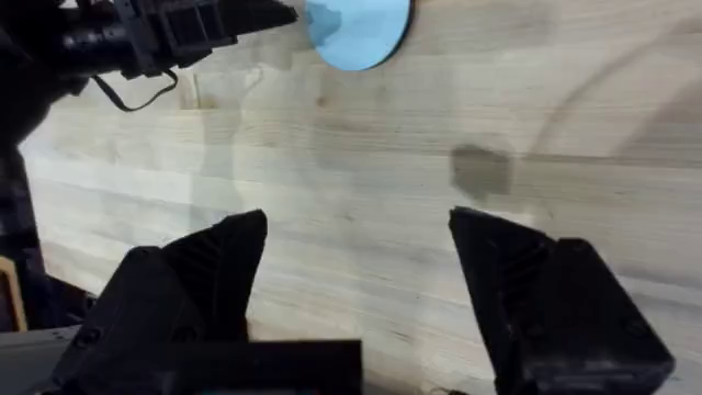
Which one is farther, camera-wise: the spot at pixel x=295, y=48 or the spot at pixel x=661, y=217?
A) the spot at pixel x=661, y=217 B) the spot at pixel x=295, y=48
B)
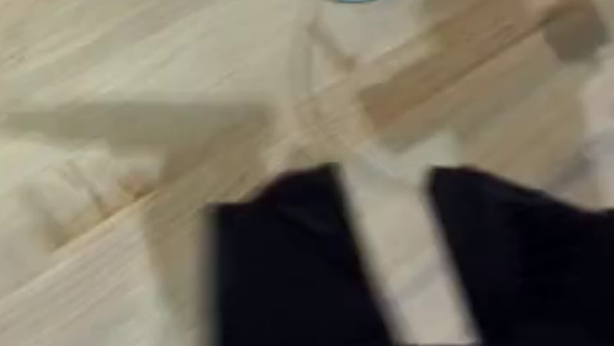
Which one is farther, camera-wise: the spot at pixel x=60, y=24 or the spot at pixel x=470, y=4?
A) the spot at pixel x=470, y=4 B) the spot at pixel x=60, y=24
A)
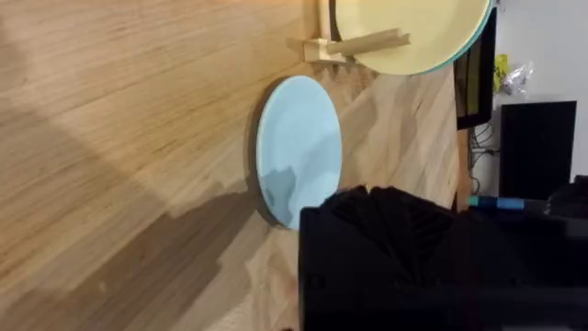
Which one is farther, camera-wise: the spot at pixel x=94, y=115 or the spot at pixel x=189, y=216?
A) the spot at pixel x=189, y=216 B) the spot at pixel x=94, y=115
A)
